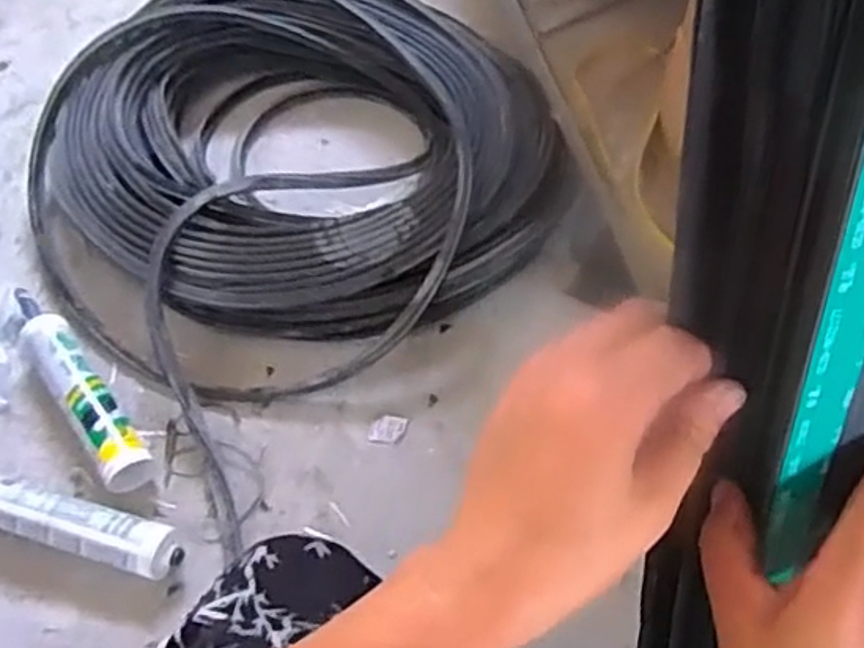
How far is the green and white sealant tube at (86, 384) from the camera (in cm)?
92.0
